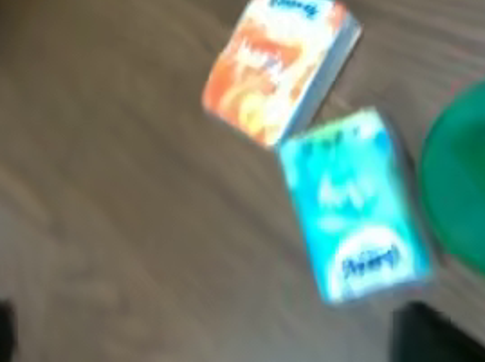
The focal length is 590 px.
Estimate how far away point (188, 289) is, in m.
0.316
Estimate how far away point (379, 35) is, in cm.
29.1
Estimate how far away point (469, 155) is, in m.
0.182
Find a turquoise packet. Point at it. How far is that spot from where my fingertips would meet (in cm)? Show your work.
Where the fingertips would meet: at (213, 329), depth ≈ 9.5 cm
Turquoise packet: at (347, 170), depth ≈ 25.5 cm
Forward = object depth - fingertip depth = 25.5 - 9.5 = 16.0 cm
Right of the fingertips ≈ 5.8 cm
Down from the fingertips ≈ -1.1 cm
Distance = √(forward² + right² + down²) = √(16.0² + 5.8² + (-1.1)²) = 17.1 cm
